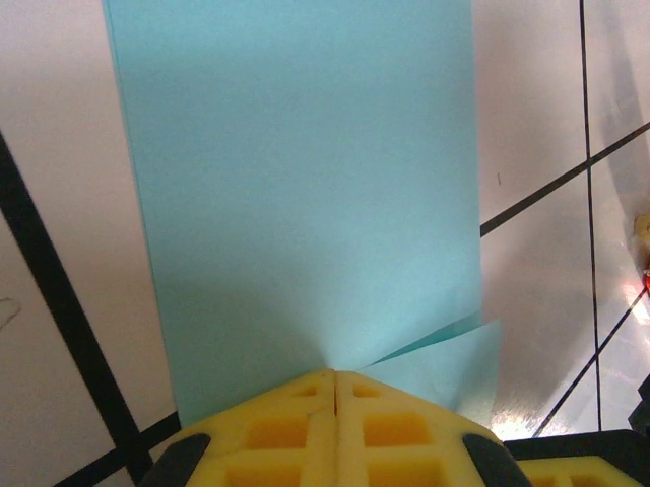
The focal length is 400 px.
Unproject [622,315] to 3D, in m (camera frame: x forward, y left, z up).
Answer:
(0.227, -0.171, -0.040)

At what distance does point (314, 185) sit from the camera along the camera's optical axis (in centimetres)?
8.7

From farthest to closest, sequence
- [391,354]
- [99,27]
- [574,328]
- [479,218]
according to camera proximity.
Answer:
[574,328]
[479,218]
[391,354]
[99,27]

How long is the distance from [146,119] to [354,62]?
49mm

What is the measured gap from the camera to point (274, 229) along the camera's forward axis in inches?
3.23

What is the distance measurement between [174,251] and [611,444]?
4.73 inches

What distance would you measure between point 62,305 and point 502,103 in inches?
5.23

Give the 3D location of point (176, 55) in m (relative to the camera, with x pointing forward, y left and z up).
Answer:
(0.067, 0.025, 0.032)

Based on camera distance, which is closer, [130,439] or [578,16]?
[130,439]

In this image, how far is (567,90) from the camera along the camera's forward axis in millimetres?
159

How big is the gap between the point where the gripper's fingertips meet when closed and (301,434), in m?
0.02

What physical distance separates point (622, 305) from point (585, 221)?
0.08 meters

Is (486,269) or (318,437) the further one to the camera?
(486,269)

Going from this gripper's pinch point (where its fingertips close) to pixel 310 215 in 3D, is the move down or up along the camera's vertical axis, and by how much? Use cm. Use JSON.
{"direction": "up", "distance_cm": 4.1}

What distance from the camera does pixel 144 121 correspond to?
6.5 centimetres

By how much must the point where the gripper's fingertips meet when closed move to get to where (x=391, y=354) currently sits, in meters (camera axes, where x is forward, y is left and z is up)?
(0.014, -0.017, 0.005)

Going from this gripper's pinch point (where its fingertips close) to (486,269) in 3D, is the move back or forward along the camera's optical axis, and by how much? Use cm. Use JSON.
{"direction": "forward", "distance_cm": 4.0}

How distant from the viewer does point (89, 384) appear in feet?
0.21

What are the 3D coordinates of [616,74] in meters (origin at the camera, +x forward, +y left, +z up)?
(0.189, -0.140, 0.082)

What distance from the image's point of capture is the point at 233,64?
0.241ft

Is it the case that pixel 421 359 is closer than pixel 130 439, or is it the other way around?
pixel 130 439

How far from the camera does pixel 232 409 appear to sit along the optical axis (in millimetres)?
73

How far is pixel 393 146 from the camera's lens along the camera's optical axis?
0.10m

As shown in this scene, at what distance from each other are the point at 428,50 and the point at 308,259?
65 millimetres

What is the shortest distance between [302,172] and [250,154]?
0.01 metres

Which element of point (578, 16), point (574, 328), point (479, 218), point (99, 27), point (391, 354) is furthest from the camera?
point (574, 328)

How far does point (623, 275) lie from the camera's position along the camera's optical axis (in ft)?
0.73
